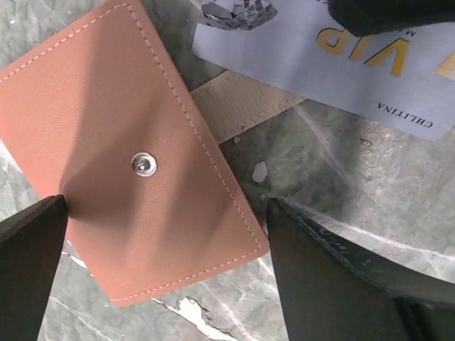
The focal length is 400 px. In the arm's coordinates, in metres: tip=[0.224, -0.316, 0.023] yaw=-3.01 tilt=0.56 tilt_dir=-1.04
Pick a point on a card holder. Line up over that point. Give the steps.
Card holder: at (87, 106)
Where the gripper would land: (165, 205)
Gap right in the picture ≈ -0.025 m
Gap up in the picture ≈ 0.039 m
Picture right, in the arm's axes = (cos(yaw), sin(yaw)) = (cos(-3.01), sin(-3.01)) = (-0.991, -0.131)
Picture up, in the arm's axes = (-sin(yaw), cos(yaw)) = (0.131, -0.991)
Move = gap right × picture right + gap up × picture up = -0.025 × (-0.991, -0.131) + 0.039 × (0.131, -0.991) = (0.030, -0.035) m
Target = tip + move = (0.224, -0.316) + (0.030, -0.035) = (0.254, -0.351) m
Distance to move = √(0.030² + (-0.035)²) = 0.046 m
Lined up before moving (within 0.02 m)? 0.046 ≥ 0.02, so no
